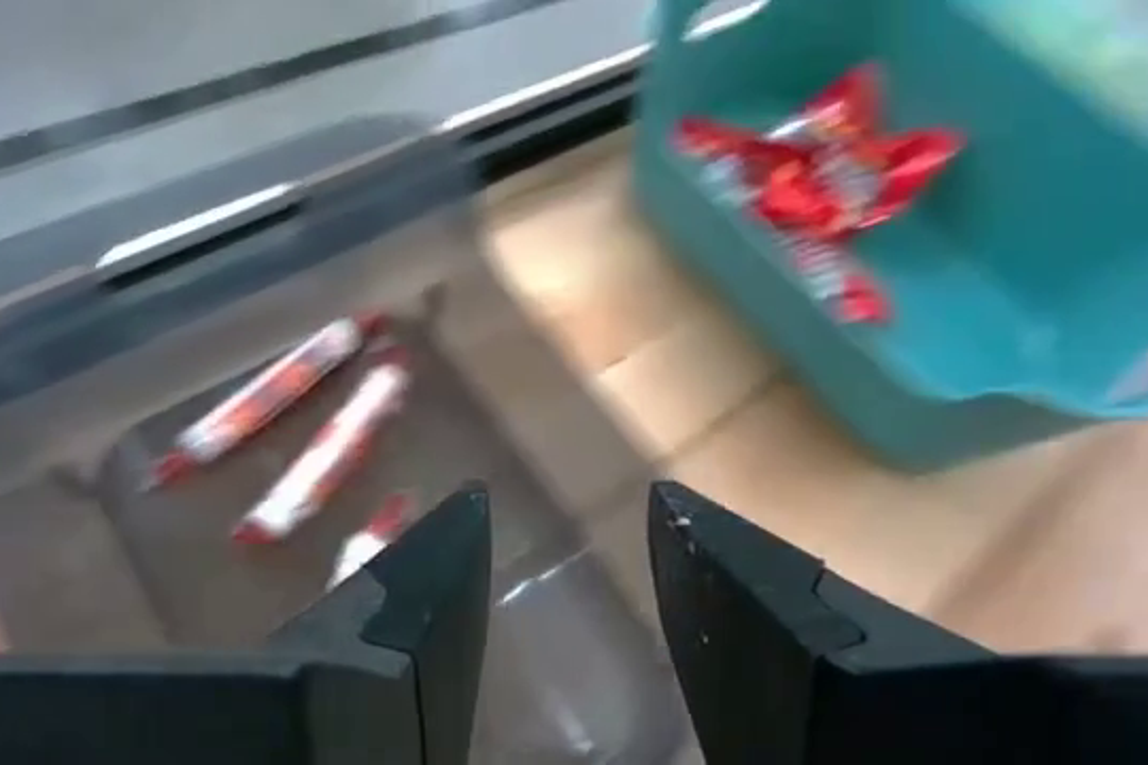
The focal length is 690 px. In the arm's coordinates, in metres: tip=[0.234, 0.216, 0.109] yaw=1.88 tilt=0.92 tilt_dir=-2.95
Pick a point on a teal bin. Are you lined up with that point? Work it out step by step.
Teal bin: pixel (1025, 351)
Where the gripper would land if lowered straight down: (489, 651)
Offset right in the image ≈ 0.225 m
Offset up in the image ≈ 0.125 m
Image right, in the arm's axes = (cos(yaw), sin(yaw)) = (cos(1.88), sin(1.88)) = (-0.304, 0.953)
Image up, in the arm's axes = (-sin(yaw), cos(yaw)) = (-0.953, -0.304)
Move = offset right × image right + offset up × image up = 0.225 × (-0.304, 0.953) + 0.125 × (-0.953, -0.304) = (-0.188, 0.176) m
New position = tip + move = (0.234, 0.216) + (-0.188, 0.176) = (0.046, 0.392) m
Length of the move = √((-0.188)² + 0.176²) = 0.258 m
Lined up (within 0.02 m)? 0.258 ≥ 0.02, so no
